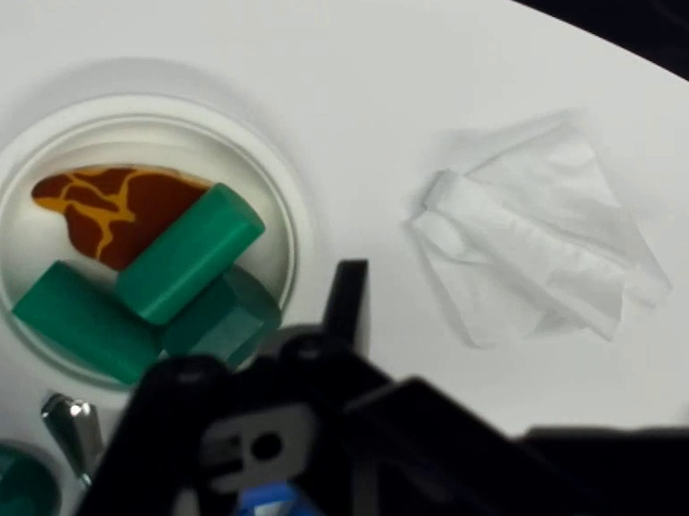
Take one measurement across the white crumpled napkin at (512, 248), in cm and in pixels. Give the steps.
Real span: about 10.6 cm
Opposite edges: (435, 287), (619, 196)
Apparent span = sqrt((619 - 435)^2 + (287 - 196)^2) = 205 px
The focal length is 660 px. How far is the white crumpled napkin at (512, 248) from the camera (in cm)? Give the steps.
Depth = focal length * real span / apparent span = 660 * 10.6 / 205 = 34.1 cm
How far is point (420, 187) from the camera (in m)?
0.33
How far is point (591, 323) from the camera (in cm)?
31.8
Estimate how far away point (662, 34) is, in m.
1.12
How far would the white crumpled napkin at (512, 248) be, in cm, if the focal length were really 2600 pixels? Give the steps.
Depth = focal length * real span / apparent span = 2600 * 10.6 / 205 = 134.4 cm
